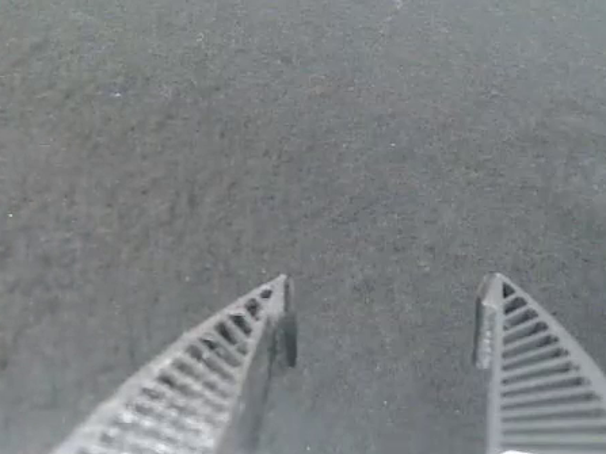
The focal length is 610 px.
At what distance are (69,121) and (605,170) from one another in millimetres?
215

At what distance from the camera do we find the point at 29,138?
25.1cm

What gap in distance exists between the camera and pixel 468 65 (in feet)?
0.84

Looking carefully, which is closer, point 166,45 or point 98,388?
point 98,388

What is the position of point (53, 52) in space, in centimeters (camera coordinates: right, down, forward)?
(-11.2, -7.9, 27.7)

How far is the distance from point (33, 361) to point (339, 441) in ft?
0.33

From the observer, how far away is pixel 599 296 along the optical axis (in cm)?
20.5

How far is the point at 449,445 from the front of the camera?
0.19m

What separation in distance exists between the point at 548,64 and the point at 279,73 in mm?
116

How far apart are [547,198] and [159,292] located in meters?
0.14

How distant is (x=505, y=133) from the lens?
0.24 meters

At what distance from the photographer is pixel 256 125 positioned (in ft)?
0.81

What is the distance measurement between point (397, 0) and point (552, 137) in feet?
0.33

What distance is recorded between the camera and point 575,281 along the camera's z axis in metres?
0.21

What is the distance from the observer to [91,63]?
272 mm

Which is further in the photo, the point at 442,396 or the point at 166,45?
the point at 166,45

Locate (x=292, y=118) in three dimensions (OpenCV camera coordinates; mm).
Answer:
(-5, -45, 249)

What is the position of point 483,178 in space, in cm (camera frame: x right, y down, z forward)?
(6.9, -1.9, 23.0)

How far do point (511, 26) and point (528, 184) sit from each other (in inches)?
3.35

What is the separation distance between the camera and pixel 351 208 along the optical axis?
22.6 cm
